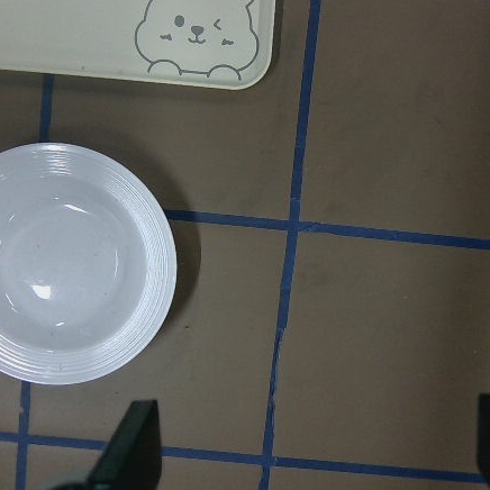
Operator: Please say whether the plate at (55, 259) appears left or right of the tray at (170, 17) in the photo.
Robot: Left.
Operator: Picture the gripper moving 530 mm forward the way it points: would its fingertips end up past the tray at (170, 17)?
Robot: Yes.
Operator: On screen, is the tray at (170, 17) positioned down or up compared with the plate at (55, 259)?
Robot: Up.
